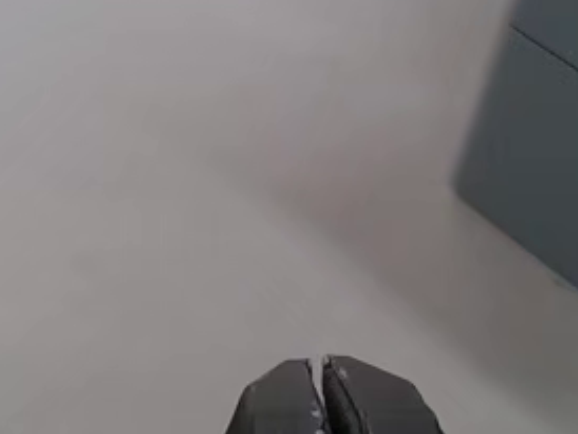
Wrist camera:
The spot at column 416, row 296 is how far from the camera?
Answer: ~16.0 centimetres
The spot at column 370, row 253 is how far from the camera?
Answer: ~16.5 centimetres
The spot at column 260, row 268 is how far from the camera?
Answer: ~16.1 centimetres
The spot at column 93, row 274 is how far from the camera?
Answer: ~15.6 centimetres
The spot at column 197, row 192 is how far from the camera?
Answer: ~17.1 centimetres
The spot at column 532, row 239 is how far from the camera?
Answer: ~16.6 centimetres
